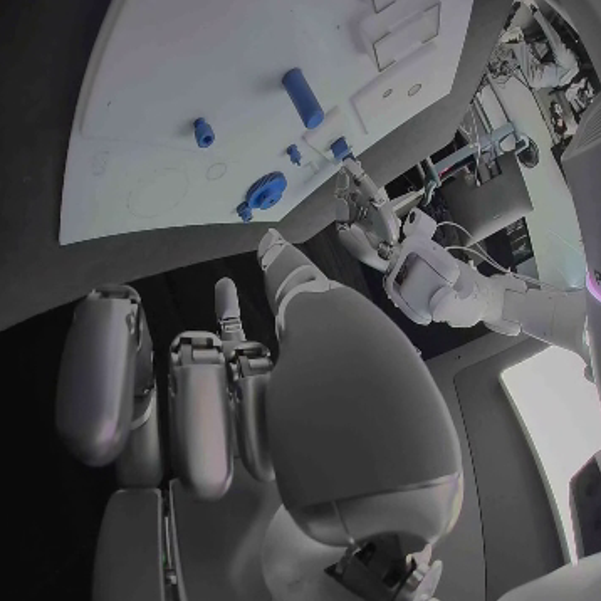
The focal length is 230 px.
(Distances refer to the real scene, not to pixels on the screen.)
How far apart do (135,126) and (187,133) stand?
41 mm

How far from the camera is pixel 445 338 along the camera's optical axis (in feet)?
7.698

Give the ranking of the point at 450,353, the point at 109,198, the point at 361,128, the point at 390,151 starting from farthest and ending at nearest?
the point at 450,353, the point at 390,151, the point at 361,128, the point at 109,198

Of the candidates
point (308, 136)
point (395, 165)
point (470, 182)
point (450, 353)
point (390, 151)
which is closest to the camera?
point (308, 136)

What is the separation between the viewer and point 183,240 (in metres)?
0.308

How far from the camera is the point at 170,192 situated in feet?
0.635

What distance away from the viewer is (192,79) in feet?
0.329

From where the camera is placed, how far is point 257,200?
0.303 meters

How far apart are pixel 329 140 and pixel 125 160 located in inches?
9.21

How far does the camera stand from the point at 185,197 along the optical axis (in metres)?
0.217

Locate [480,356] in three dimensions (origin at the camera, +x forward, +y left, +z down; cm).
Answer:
(195.8, -194.0, 44.6)

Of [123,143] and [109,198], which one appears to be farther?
[109,198]

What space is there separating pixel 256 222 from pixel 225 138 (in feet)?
0.851

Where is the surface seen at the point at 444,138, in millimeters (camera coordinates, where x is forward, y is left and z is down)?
(518, -413, -374)

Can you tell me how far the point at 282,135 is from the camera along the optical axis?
0.224 metres

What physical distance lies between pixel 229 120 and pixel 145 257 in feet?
0.698

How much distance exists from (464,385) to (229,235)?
2.280 metres

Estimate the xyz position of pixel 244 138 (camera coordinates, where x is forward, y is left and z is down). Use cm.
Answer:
(18.8, 5.1, -12.2)

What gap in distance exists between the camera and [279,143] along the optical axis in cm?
23.5

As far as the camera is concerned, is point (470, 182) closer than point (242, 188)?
No

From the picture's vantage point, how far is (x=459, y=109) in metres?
0.369

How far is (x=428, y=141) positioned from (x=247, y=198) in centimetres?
50.9

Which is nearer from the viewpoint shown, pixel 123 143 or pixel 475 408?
pixel 123 143
